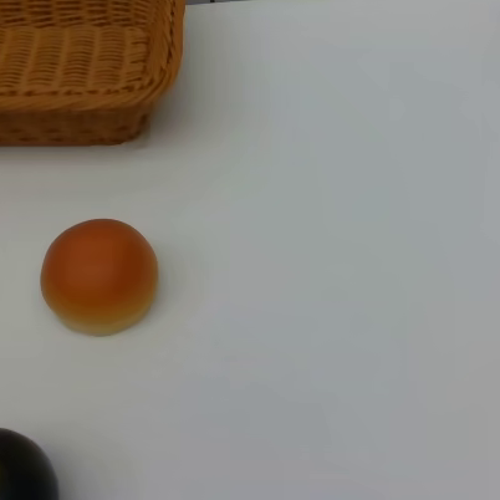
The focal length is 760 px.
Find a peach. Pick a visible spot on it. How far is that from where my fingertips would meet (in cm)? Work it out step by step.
Where the fingertips would meet: at (248, 391), depth ~ 12.0 cm
Peach: at (98, 275), depth ~ 41.2 cm
Ahead = object depth - fingertip depth = 41.2 - 12.0 = 29.2 cm
Right of the fingertips ~ -7.5 cm
Down from the fingertips ~ 1.0 cm
Total distance = sqrt(ahead**2 + right**2 + down**2) = sqrt(29.2**2 + (-7.5)**2 + 1.0**2) = 30.2 cm
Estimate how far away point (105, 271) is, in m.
0.41
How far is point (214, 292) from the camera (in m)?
0.46
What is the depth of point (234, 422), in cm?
40.5
